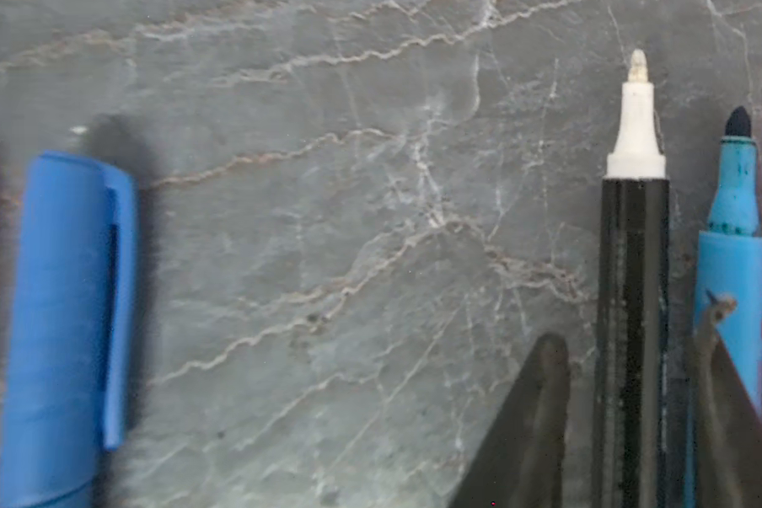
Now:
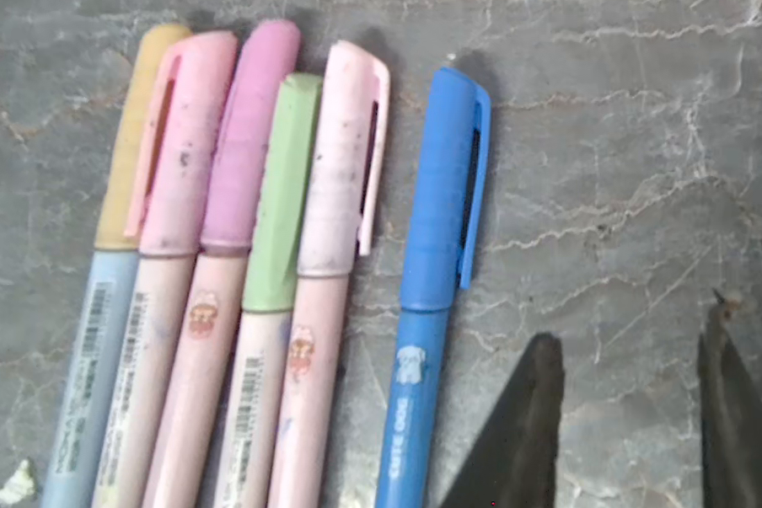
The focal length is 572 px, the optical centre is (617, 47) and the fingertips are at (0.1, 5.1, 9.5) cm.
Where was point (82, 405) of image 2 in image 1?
out of view
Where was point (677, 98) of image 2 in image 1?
[400, 133]
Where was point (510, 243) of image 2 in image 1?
[185, 366]
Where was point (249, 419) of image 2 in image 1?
out of view
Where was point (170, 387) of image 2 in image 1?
out of view
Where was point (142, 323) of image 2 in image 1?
out of view
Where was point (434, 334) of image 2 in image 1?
out of view
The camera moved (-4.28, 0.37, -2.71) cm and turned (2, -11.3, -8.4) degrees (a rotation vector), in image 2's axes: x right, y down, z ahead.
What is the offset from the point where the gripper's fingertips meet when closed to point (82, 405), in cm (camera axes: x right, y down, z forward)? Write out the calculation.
In image 1: out of view, so can't triangulate
Depth by eye ≈ 14.5 cm
Right of the camera ≈ -13.7 cm
Down from the camera ≈ 8.5 cm
Offset = (right, down, depth) - fingertips = (-13.7, 8.5, 14.5) - (0.1, 5.1, 9.5) = (-13.8, 3.4, 5.0) cm
Is that point where the fingertips would close? no
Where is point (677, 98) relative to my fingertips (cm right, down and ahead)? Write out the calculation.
In image 1: (400, 133)
Lens distortion: small
Corrected for the turn = (400, 133) rotated by (-2, 11.3, 8.4) degrees = (510, 125)
Disparity in x = 510 - 677 = -167 px
Pixels from centre = 510 - 617 = -107 px
Depth = (focal length * move right - pixels from centre * move ahead) / disparity = (572 * (-4.28) - (-107) * (-2.71)) / (-167) = (-2448.16 - 289.97) / (-167) = -2738.13 / (-167) = 16.4 cm
Right of the camera = (x - centre x) * depth / focal length = (677 - 617) * 16.4 / 572 = 1.7 cm
Down from the camera = (y - centre y) * depth / focal length = (98 - 47) * 16.4 / 572 = 1.5 cm
Offset = (right, down, depth) - fingertips = (1.7, 1.5, 16.4) - (0.1, 5.1, 9.5) = (1.6, -3.6, 6.9) cm
Is that point where the fingertips would close? no
